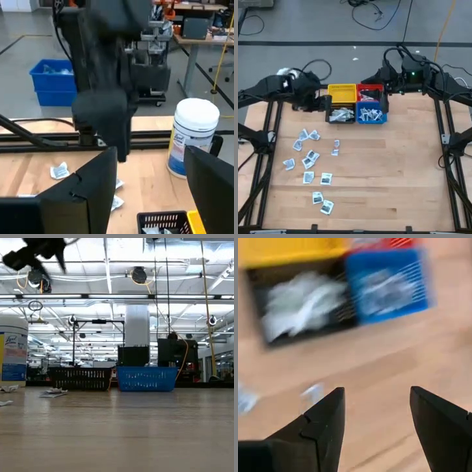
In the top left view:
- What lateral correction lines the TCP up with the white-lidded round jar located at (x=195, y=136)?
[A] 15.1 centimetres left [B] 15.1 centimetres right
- [B] 15.1 centimetres right
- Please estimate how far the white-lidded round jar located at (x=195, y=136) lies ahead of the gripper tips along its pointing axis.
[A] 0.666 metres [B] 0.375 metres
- [B] 0.375 metres
